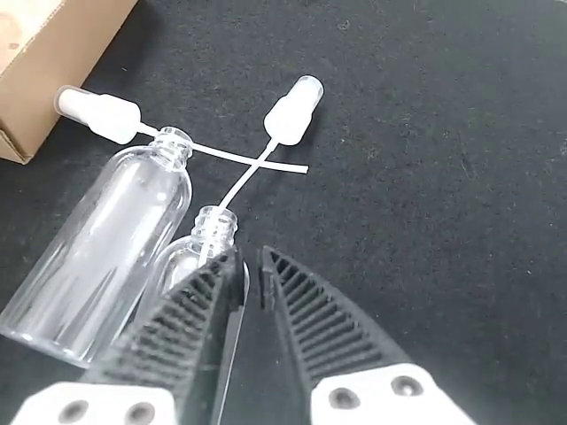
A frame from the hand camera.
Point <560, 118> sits 26.2 cm from the camera.
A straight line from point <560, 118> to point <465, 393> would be 19.3 cm long.
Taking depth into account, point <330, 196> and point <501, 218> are 9.5 cm apart.
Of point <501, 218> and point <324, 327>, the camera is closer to point <324, 327>.
